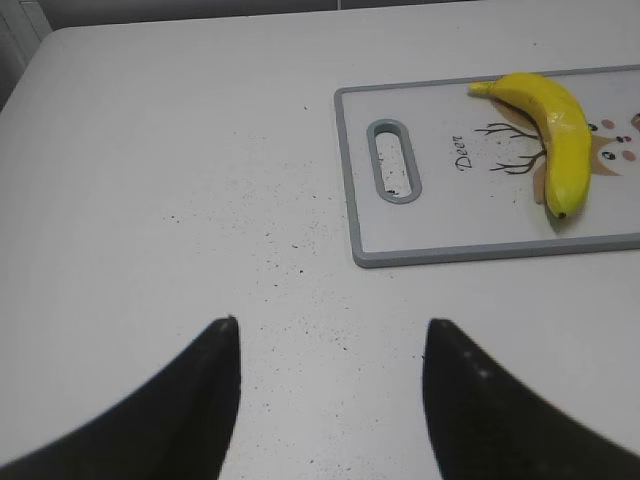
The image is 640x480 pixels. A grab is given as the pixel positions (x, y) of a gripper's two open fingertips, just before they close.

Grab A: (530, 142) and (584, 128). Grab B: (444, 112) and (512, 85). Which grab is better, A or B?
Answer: A

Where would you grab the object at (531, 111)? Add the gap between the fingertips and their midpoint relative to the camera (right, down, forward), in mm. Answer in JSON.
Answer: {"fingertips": [[517, 177], [607, 159]], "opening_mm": 84, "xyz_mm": [208, -49, 431]}

